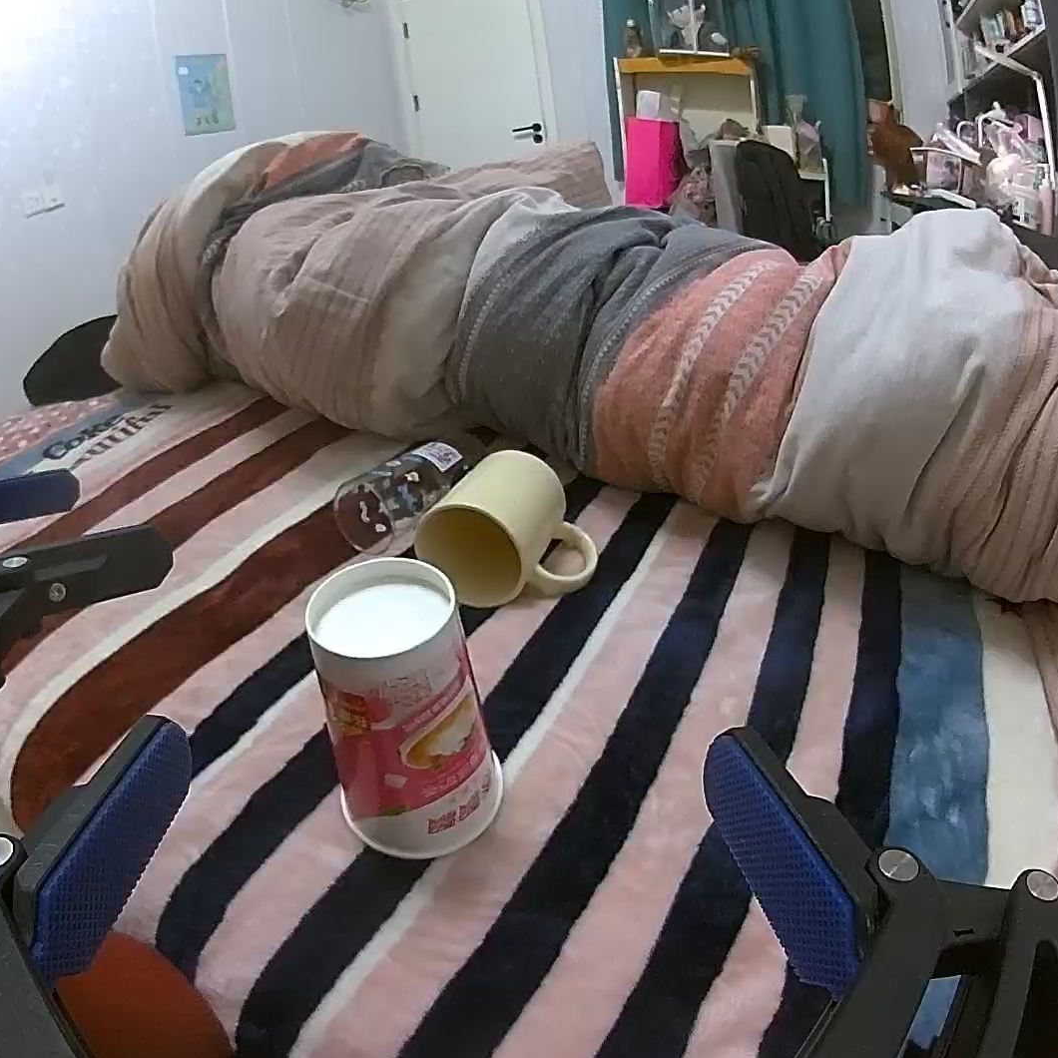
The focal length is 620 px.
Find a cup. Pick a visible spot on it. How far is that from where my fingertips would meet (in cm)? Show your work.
Where the fingertips would meet: pixel (446, 719), depth ~ 12.9 cm
Cup: pixel (407, 709), depth ~ 21.5 cm
Ahead = object depth - fingertip depth = 21.5 - 12.9 = 8.6 cm
Right of the fingertips ~ -1.3 cm
Down from the fingertips ~ 2.0 cm
Straight-line distance = sqrt(ahead**2 + right**2 + down**2) = sqrt(8.6**2 + (-1.3)**2 + 2.0**2) = 8.9 cm
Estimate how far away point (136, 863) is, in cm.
8.3
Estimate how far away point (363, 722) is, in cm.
21.7
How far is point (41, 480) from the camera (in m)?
0.218
